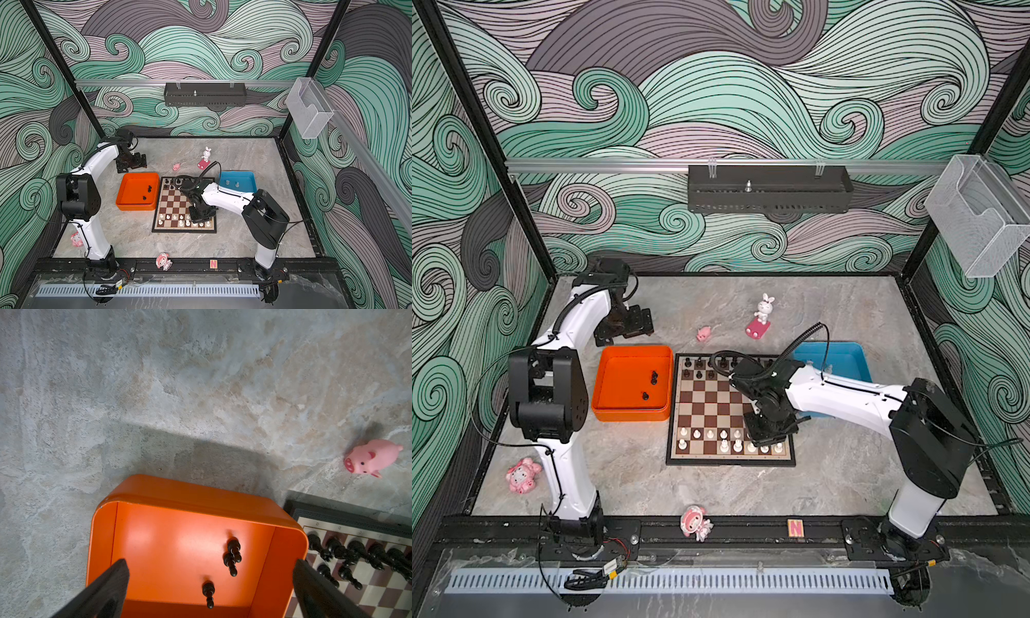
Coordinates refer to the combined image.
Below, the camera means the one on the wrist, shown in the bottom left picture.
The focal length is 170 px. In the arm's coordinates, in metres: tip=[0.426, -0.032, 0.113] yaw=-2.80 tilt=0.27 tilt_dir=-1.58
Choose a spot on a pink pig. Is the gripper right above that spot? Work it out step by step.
Pink pig: pixel (370, 457)
Where the gripper would land: (200, 495)
Gap right in the image ≈ 0.180 m
Gap up in the image ≈ 0.041 m
Image right, in the arm's axes = (cos(yaw), sin(yaw)) = (cos(-2.80), sin(-2.80)) = (-0.942, -0.335)
Image up, in the arm's axes = (-sin(yaw), cos(yaw)) = (0.335, -0.942)
Move = gap right * image right + gap up * image up = 0.180 * (-0.942, -0.335) + 0.041 * (0.335, -0.942) = (-0.156, -0.099) m
Target = tip + move = (0.426, -0.032) + (-0.156, -0.099) = (0.270, -0.131) m
Distance to move = sqrt((-0.156)^2 + (-0.099)^2) = 0.185 m
Lined up (within 0.02 m)? 0.185 >= 0.02, so no
